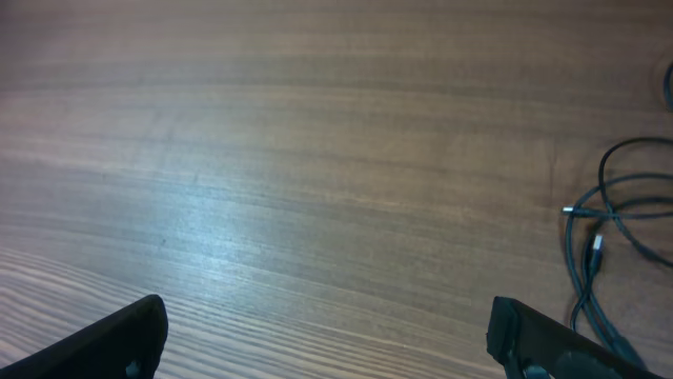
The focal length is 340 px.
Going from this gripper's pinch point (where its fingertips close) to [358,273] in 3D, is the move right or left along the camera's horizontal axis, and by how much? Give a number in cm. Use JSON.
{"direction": "right", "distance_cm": 2.3}

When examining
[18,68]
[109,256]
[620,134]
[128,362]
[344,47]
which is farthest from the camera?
[18,68]

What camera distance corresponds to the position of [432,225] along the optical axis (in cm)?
32.6

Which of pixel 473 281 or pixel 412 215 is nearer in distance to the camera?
pixel 473 281

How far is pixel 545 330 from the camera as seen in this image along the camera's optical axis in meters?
0.074

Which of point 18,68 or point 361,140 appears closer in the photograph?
point 361,140

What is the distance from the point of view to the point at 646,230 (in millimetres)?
288

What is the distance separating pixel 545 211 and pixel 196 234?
35.2cm

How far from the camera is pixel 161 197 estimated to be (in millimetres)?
404

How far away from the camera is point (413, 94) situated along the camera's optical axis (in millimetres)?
397

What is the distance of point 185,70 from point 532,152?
464 millimetres

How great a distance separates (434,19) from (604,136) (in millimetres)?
242

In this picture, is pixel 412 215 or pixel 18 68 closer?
pixel 412 215

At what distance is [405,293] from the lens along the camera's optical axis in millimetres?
305

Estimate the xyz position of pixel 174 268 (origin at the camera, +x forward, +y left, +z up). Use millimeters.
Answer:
(360, 169, -86)

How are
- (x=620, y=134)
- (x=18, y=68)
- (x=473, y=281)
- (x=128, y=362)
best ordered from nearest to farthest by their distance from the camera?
(x=128, y=362) < (x=473, y=281) < (x=620, y=134) < (x=18, y=68)

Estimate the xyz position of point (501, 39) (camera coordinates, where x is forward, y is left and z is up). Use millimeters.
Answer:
(406, -201, 178)

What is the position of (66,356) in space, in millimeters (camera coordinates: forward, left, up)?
(61, 48, -30)

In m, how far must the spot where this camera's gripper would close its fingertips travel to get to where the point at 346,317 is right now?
0.227

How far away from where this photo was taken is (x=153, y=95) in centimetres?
48.6

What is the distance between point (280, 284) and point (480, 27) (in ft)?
1.264

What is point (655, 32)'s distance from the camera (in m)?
0.370

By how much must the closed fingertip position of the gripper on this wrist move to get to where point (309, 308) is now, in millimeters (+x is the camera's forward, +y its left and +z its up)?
(221, 22, -77)

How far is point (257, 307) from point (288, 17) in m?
0.406

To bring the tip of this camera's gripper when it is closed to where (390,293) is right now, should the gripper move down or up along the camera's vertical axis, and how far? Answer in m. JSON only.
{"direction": "down", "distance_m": 0.060}

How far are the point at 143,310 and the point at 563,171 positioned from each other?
362 mm

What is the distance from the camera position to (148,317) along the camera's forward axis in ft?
0.281
